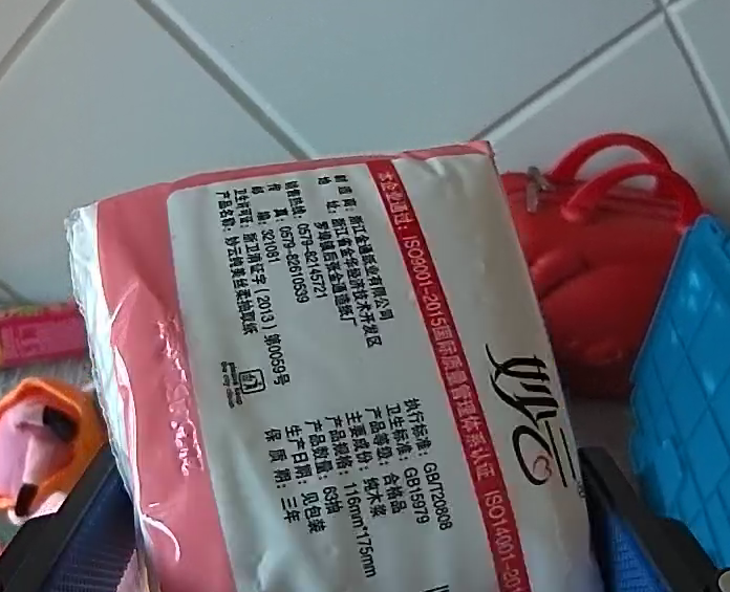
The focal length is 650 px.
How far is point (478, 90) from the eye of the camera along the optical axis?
677 millimetres

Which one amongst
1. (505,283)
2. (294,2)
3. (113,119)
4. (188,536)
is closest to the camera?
(188,536)

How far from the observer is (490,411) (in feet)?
0.314

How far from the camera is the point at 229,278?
3.86 inches

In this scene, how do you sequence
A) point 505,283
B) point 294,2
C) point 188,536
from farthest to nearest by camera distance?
1. point 294,2
2. point 505,283
3. point 188,536

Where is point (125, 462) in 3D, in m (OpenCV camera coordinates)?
(-0.036, 0.025, 0.090)

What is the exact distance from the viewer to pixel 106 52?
0.619 metres

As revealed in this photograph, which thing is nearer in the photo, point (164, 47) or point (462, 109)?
point (164, 47)

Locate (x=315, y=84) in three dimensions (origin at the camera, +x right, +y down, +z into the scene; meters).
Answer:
(-0.053, -0.225, 0.662)

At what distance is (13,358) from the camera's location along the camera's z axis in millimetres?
666

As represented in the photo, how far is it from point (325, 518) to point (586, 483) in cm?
4.5

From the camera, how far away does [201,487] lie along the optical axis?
0.282ft

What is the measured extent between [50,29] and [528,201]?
53.6 centimetres

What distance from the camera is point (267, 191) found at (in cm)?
10.7

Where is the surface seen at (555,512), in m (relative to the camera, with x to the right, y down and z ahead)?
(0.029, 0.033, 0.093)

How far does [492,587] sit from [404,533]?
0.016 m

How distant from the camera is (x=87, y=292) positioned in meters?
0.100

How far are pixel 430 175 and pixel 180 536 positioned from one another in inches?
2.86

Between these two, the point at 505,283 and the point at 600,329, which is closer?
the point at 505,283

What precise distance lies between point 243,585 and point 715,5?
2.551 feet

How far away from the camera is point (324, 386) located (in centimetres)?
9.3

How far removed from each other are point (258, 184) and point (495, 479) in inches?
2.41

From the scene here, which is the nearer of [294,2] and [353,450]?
[353,450]
